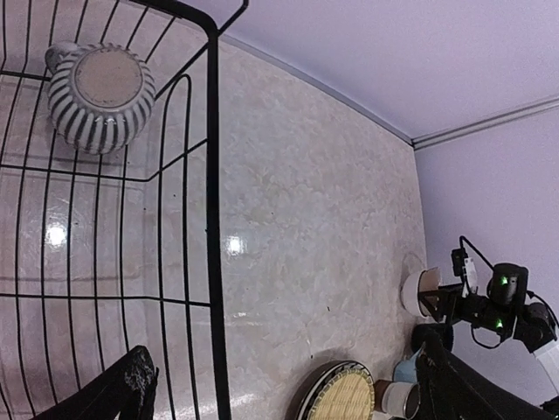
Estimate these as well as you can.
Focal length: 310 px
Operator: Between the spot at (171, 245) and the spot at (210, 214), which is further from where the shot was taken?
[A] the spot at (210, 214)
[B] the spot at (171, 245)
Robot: B
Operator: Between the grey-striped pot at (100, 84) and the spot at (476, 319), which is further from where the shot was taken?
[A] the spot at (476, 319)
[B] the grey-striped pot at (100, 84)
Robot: A
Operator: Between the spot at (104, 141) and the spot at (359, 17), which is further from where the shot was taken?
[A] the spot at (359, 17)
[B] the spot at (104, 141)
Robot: A
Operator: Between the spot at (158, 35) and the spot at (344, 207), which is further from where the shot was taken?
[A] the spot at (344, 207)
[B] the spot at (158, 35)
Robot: A
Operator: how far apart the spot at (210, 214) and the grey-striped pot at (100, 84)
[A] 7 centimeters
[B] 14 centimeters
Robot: B
